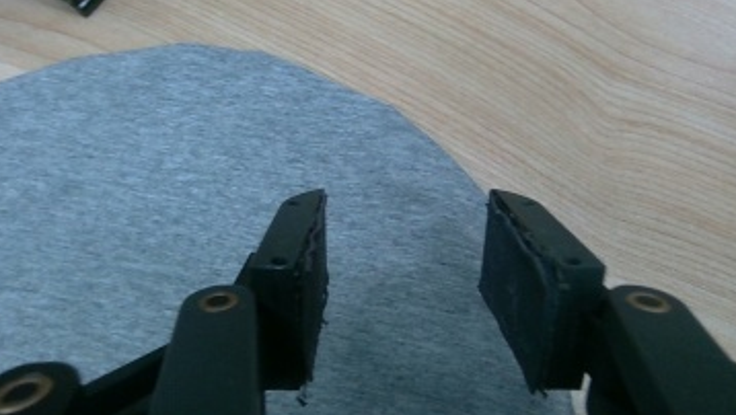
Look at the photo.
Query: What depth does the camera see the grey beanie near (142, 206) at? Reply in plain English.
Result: That's 5.4 inches.
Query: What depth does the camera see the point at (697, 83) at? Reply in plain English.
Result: That's 5.8 inches.
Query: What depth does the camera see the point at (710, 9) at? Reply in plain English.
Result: That's 6.1 inches.
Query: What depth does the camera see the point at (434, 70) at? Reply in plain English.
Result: That's 5.9 inches.
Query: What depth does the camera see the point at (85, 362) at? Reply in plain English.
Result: That's 4.9 inches.
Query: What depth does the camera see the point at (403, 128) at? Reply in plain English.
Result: That's 5.4 inches.
